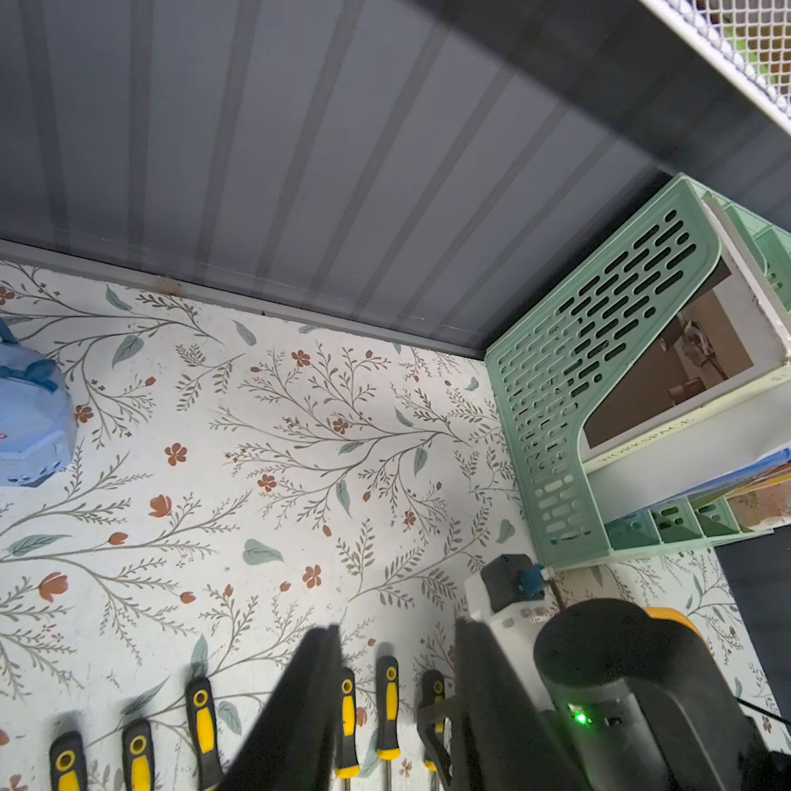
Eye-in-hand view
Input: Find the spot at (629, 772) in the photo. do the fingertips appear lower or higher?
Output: higher
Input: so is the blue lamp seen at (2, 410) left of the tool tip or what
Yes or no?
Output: yes
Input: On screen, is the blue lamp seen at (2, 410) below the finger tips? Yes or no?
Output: no
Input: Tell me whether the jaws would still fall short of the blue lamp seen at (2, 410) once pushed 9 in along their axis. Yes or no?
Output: no
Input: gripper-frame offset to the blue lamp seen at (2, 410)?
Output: left 8.0 in, then down 0.9 in, then forward 5.5 in
